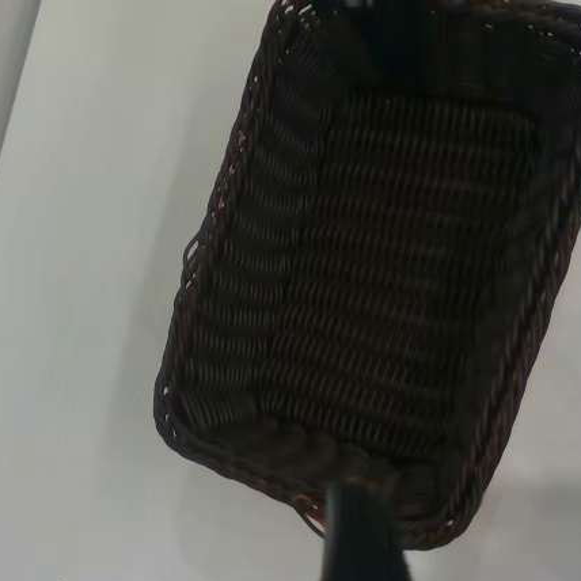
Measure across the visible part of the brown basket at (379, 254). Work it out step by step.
Real span ≈ 21.6 cm
Edge pixels: (215, 184), (553, 300)
Span in the image = √((553 - 215)² + (300 - 184)²) = 357 px
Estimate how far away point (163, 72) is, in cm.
68.5
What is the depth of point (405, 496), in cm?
49.0
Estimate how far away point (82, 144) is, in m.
0.700
